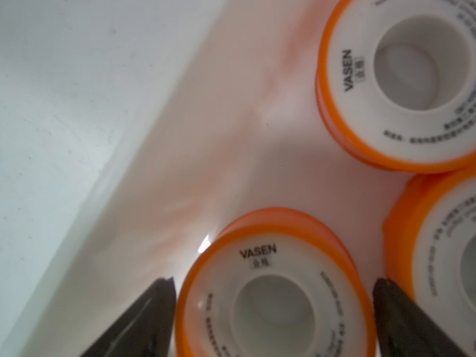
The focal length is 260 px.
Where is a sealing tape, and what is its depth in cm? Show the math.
Position in the image: (317, 338)
Edge pixels: (180, 293), (366, 293)
Size in the image = 366 - 180 = 186 px
Real size ≈ 6.0 cm
Depth = focal length · real size / size in the image = 260 · 6.0 / 186 = 8.4 cm
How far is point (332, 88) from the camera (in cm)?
9.3
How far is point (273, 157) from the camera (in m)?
0.122
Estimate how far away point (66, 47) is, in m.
0.145
